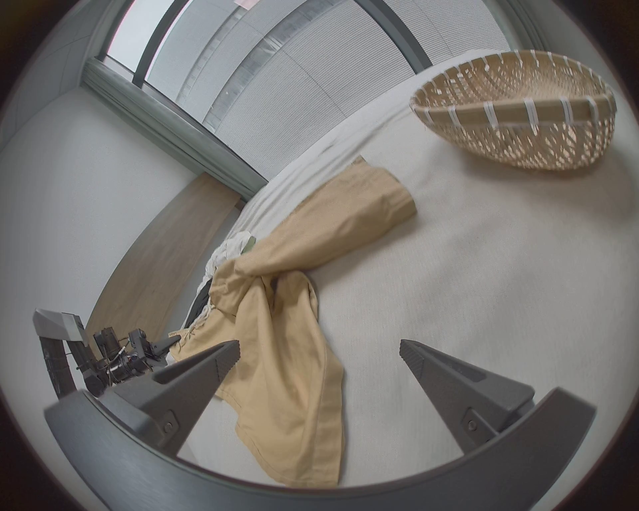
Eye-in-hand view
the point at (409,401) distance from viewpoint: 0.084 metres
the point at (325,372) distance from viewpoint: 0.125 metres
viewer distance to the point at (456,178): 0.141 metres
